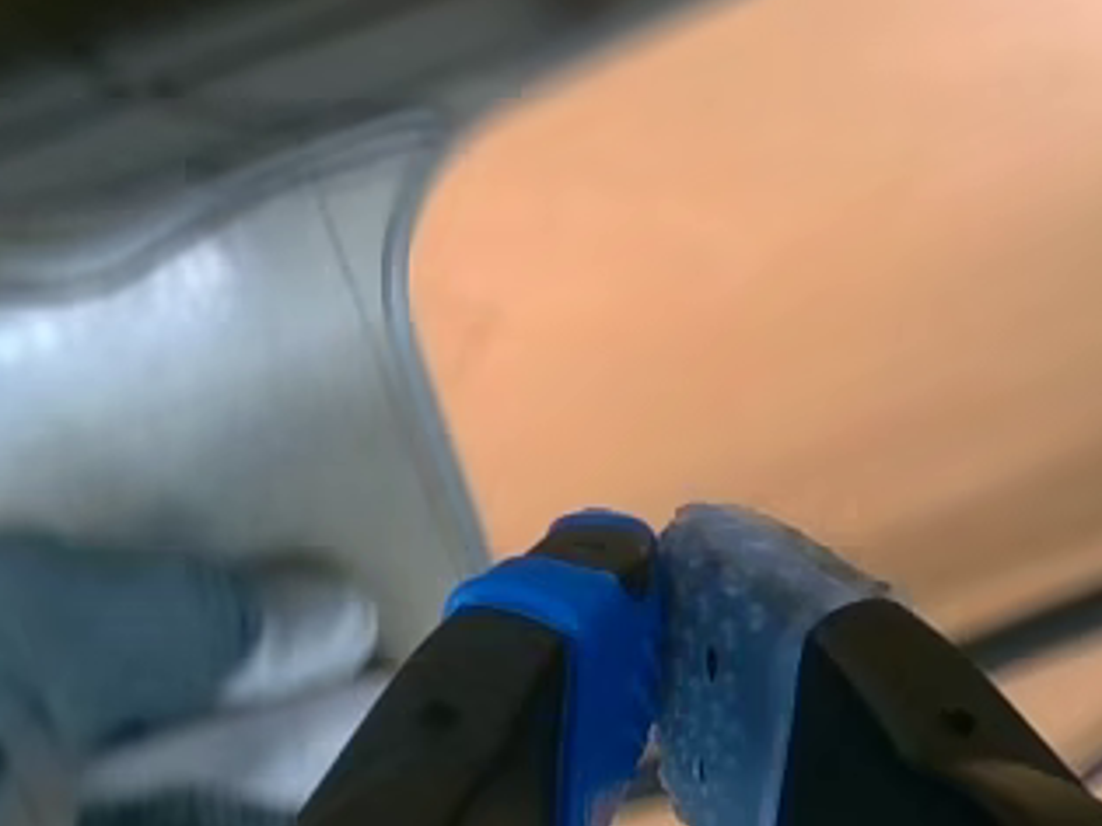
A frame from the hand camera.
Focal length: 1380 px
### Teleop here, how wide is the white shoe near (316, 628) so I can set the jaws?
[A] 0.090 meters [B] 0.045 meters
A

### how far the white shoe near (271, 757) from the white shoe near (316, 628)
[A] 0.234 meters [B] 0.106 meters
B

